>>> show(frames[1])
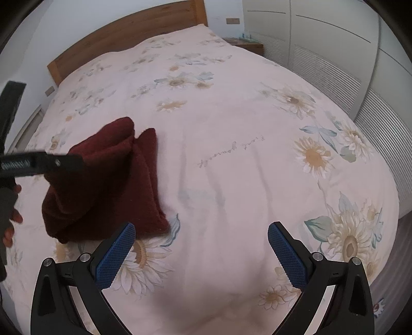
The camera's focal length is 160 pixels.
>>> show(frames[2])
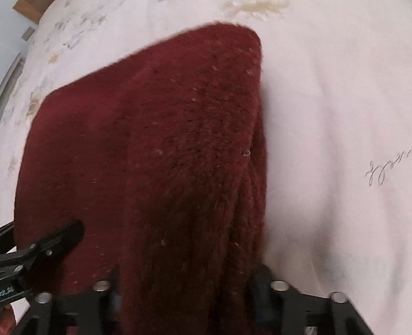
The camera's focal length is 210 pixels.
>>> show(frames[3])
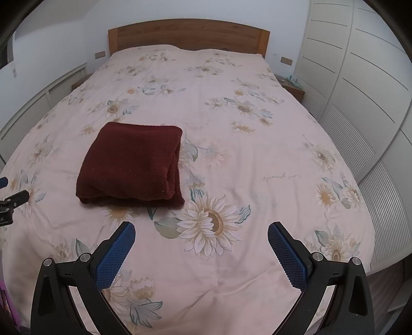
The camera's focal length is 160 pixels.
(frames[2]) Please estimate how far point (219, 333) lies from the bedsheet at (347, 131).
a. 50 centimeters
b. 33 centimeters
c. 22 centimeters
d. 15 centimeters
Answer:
d
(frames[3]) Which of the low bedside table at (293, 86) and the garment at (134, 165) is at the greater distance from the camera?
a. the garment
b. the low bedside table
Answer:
b
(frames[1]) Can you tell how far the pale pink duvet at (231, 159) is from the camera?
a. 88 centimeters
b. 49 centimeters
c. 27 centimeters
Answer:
c
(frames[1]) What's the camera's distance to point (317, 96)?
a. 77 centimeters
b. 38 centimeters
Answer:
b
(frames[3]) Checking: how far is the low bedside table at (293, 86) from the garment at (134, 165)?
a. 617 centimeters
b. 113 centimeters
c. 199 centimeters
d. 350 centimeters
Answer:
c
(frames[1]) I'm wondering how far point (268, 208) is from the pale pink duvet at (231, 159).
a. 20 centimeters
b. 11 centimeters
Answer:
b
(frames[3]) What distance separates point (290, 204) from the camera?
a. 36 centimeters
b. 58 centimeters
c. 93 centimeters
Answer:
a
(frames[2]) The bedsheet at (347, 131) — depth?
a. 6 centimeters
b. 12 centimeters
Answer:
b
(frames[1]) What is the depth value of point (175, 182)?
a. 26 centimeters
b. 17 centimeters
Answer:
a
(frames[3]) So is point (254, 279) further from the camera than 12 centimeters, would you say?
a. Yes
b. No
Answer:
a
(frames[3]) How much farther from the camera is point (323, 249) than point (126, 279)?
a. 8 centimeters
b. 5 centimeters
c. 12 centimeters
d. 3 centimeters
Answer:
b
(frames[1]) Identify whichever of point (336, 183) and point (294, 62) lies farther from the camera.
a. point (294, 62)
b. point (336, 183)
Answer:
a
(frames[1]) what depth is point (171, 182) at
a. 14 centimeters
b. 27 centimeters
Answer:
b
